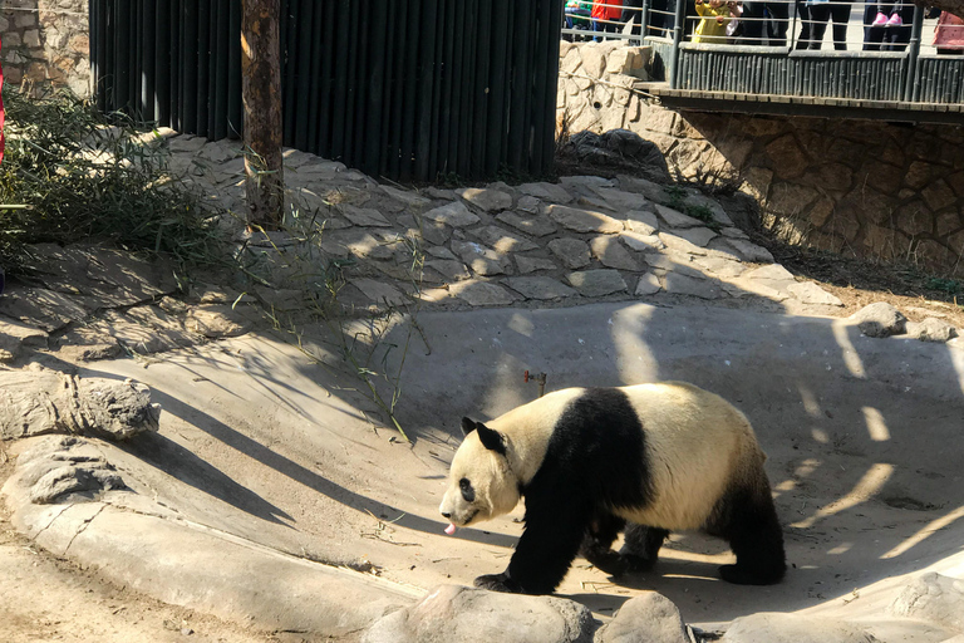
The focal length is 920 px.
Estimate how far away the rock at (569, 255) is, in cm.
810.9
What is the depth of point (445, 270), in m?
7.578
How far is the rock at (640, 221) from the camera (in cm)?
875.0
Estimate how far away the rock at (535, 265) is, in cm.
788.3
